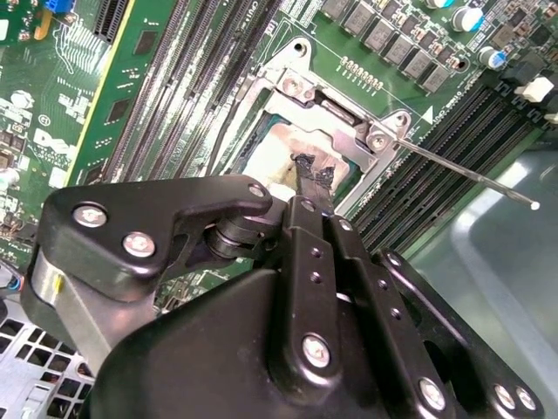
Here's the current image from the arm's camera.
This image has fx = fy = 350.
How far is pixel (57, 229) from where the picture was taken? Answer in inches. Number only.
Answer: 2.6
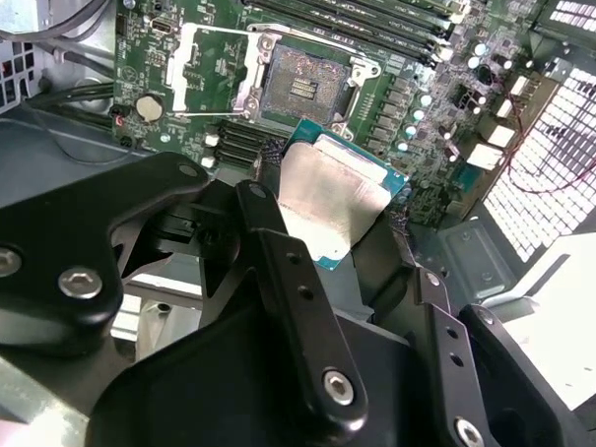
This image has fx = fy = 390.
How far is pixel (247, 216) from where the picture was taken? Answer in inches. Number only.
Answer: 3.9
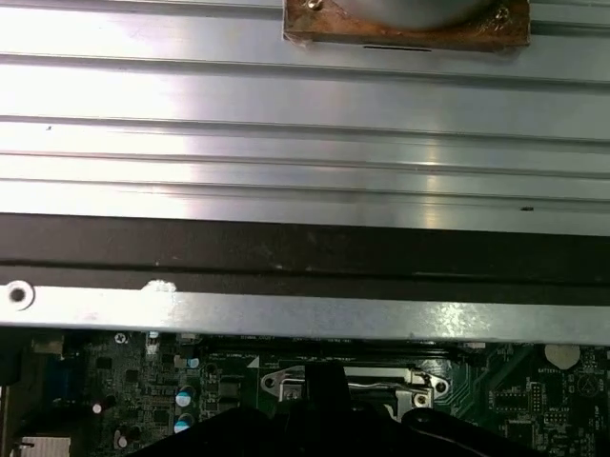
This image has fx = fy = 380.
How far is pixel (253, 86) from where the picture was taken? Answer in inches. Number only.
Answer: 9.5
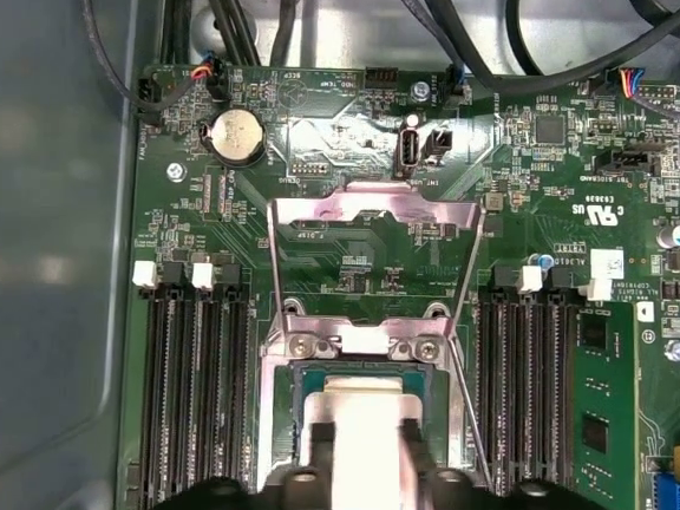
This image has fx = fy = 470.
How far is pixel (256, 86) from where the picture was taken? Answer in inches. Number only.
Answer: 7.3
